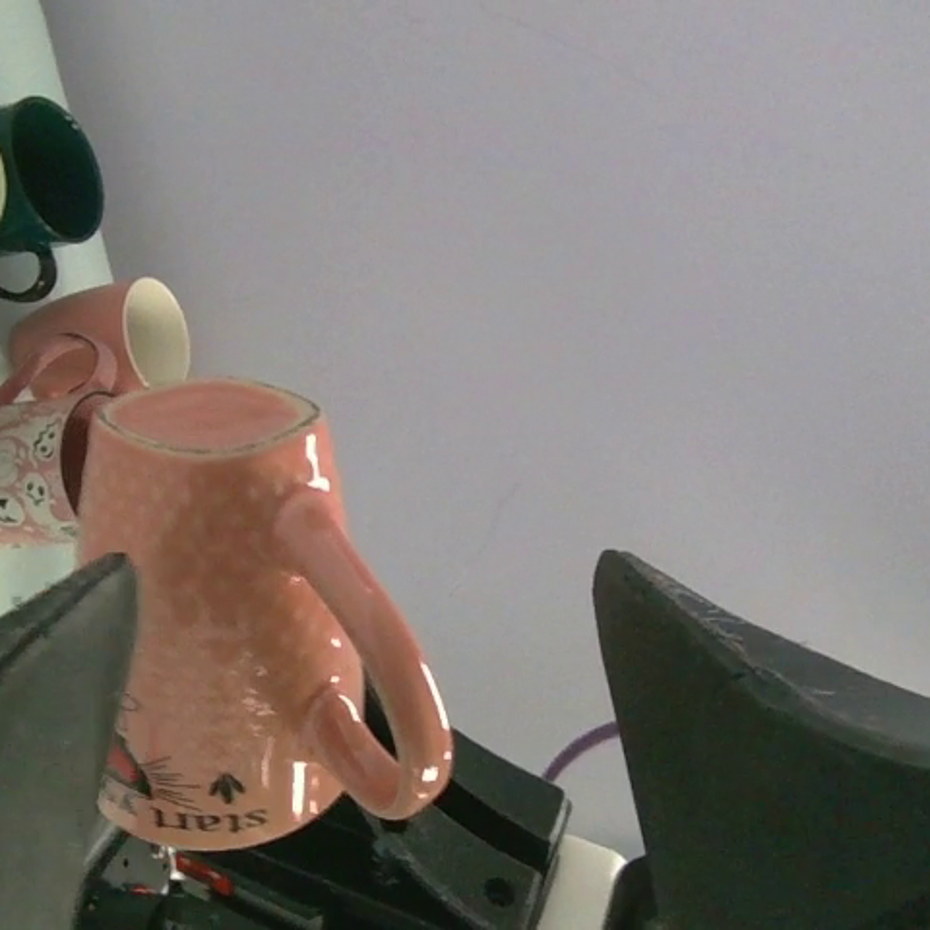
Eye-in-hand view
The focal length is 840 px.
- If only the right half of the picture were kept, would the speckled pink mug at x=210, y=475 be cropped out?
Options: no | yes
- yes
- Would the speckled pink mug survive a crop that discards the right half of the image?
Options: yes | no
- yes
